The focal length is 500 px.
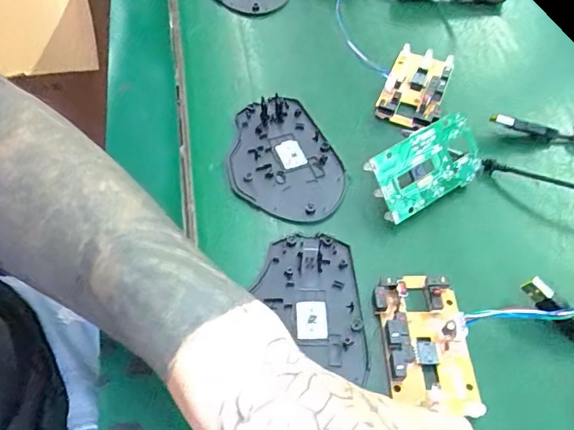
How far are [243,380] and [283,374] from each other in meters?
0.01

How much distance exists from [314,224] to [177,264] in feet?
0.41

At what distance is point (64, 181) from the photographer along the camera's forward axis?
233 mm

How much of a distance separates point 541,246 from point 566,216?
33 millimetres

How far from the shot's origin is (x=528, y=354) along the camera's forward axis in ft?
0.91

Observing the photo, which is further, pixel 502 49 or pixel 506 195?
pixel 502 49

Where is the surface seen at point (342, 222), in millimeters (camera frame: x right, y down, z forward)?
(35, 4, 318)

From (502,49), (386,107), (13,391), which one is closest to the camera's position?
(13,391)

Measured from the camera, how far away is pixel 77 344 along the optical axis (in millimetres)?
394

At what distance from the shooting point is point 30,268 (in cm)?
23.1

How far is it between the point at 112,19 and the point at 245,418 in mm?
396

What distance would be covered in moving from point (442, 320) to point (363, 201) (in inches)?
3.56

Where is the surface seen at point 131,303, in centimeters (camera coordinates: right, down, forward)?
(-6.2, 3.5, 19.8)

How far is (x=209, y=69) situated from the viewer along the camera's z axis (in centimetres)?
40.7

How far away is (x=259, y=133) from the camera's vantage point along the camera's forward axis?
357 mm

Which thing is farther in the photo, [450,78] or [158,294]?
[450,78]

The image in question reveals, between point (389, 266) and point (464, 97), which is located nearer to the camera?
point (389, 266)

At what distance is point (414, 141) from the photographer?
31.1 centimetres

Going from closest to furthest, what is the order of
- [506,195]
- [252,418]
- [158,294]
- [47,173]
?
[252,418], [158,294], [47,173], [506,195]

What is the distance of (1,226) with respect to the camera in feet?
0.76

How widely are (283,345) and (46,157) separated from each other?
14.5cm

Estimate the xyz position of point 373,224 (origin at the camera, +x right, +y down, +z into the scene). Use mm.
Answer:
(55, 6, 316)

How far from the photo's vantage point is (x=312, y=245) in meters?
0.31
